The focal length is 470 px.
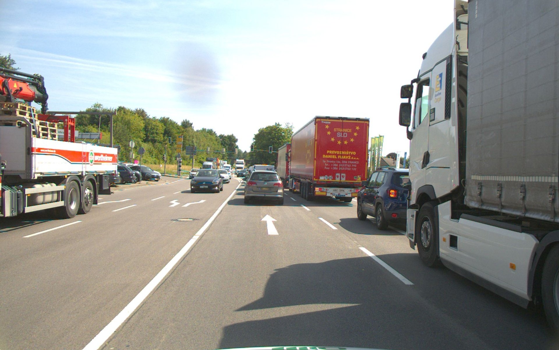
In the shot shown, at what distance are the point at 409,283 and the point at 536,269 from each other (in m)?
2.07

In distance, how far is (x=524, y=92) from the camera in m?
4.91

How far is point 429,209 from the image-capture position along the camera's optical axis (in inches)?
304

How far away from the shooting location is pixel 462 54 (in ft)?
22.9

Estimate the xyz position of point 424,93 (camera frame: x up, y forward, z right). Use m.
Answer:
(1.39, 8.74, 2.61)

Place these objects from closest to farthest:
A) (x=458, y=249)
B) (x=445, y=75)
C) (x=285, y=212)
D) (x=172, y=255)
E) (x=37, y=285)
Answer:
(x=37, y=285) < (x=458, y=249) < (x=445, y=75) < (x=172, y=255) < (x=285, y=212)

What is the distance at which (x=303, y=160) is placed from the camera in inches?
1067

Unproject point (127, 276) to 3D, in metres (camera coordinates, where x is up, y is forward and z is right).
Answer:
(-1.41, 6.69, -2.23)

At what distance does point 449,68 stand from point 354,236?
484 cm

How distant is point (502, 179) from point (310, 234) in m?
6.08

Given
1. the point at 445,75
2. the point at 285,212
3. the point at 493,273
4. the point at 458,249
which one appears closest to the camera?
the point at 493,273

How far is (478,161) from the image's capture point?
661cm

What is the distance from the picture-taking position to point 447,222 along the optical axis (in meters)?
7.01

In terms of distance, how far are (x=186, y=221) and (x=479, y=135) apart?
30.0 ft

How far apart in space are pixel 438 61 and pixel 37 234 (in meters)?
9.18

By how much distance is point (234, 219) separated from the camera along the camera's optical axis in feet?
46.4

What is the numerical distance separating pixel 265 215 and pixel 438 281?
9.11 metres

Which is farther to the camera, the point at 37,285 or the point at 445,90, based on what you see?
the point at 445,90

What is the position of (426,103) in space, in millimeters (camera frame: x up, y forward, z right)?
(1199, 8561, 2591)

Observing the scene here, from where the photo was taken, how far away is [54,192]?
12.7 meters

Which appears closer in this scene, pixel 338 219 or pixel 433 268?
pixel 433 268

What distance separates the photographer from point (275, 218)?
14.7 meters

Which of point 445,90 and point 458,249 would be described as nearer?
point 458,249
